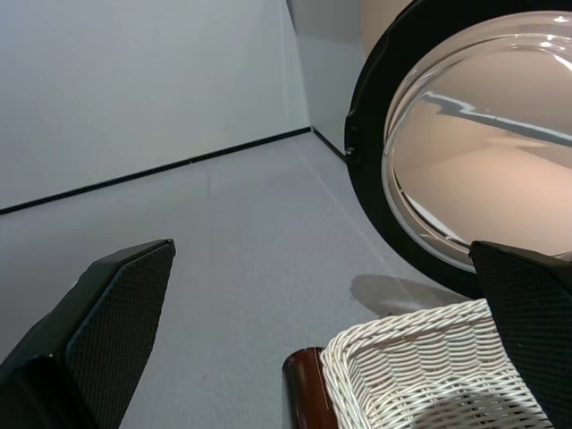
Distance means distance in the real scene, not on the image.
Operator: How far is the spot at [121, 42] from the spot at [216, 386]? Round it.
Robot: 1.45 m.
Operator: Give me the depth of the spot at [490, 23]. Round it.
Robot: 0.34 m.
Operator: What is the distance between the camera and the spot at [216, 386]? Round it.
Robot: 0.71 m.
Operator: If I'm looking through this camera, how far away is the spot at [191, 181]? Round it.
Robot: 1.65 m.
